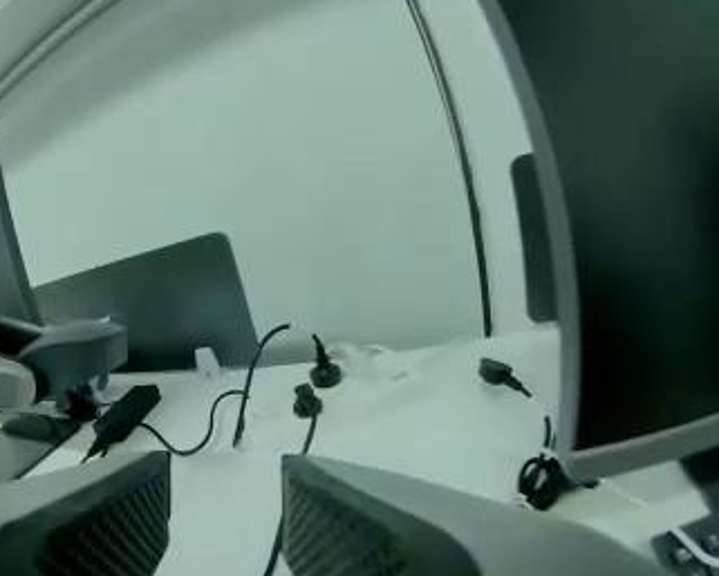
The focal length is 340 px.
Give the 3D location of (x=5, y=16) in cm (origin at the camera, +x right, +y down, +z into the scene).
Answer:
(-85.2, -77.8, 41.8)

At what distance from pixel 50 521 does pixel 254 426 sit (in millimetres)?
377

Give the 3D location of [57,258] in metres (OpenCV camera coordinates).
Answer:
(-0.920, -0.098, 0.764)

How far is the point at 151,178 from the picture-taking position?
71.0cm

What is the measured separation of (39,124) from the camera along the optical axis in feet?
2.163

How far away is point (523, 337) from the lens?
20.79 inches

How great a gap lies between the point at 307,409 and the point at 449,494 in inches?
12.23

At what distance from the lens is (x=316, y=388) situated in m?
0.429

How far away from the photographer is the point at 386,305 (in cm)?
78.5

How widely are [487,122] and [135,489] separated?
2.384 feet

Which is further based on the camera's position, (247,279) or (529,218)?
(247,279)

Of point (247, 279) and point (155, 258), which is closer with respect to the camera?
point (155, 258)

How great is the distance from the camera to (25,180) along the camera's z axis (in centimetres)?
70.0

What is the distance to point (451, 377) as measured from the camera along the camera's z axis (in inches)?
17.50

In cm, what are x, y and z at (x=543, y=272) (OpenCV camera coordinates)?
(26.5, -2.2, 50.2)

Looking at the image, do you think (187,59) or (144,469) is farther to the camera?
(187,59)

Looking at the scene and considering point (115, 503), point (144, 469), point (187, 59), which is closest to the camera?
point (115, 503)

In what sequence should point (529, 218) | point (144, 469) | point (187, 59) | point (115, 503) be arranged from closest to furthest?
1. point (115, 503)
2. point (144, 469)
3. point (529, 218)
4. point (187, 59)

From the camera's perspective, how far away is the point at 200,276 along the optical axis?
1.681 feet

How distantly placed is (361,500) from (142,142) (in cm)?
91.4

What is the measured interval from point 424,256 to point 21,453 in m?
0.839

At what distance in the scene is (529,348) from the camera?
0.494 metres

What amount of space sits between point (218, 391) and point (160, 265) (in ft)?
0.788
